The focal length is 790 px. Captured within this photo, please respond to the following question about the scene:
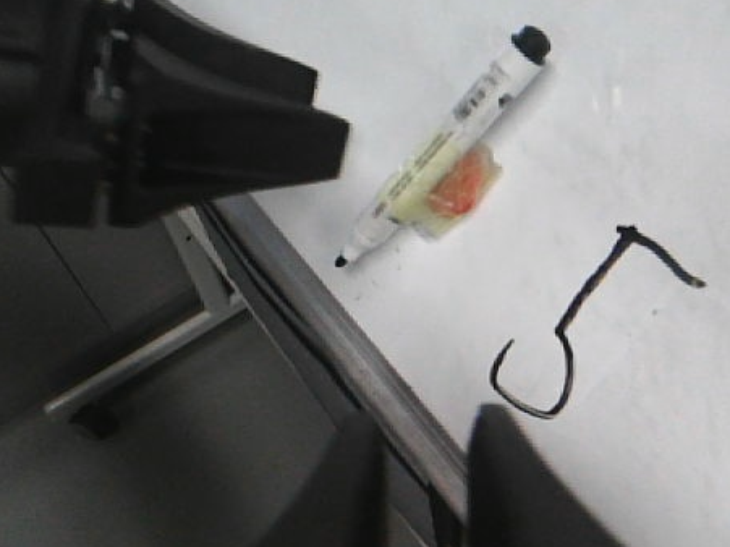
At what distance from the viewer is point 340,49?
372 millimetres

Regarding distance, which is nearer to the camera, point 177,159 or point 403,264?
point 177,159

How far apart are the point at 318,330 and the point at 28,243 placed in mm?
835

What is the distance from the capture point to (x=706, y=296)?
25.5 cm

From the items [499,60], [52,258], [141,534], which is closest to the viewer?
[499,60]

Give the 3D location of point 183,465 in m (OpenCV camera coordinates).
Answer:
(-0.293, 0.312, 1.337)

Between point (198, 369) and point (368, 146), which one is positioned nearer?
point (368, 146)

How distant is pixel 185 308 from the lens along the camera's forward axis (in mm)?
1358

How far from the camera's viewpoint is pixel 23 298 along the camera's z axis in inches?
45.95

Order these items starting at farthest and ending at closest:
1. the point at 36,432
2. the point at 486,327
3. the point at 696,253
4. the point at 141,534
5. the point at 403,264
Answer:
the point at 36,432 > the point at 141,534 > the point at 403,264 > the point at 486,327 > the point at 696,253

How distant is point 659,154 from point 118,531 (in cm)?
122.3

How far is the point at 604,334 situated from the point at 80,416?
1233mm

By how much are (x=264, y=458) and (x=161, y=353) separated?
9.73 inches

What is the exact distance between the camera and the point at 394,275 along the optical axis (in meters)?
0.350

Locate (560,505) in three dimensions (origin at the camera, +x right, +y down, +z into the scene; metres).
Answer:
(0.021, 0.025, 0.084)

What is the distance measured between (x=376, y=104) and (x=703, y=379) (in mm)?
184

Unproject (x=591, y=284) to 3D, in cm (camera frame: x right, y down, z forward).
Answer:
(8.3, 0.4, 28.4)

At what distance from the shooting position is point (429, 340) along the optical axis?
0.336m

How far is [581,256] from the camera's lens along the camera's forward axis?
0.941 ft

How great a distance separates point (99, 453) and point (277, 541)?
54.48 inches

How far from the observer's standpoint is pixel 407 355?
0.344 m

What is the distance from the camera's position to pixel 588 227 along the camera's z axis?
0.285 metres

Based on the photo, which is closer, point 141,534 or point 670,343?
point 670,343
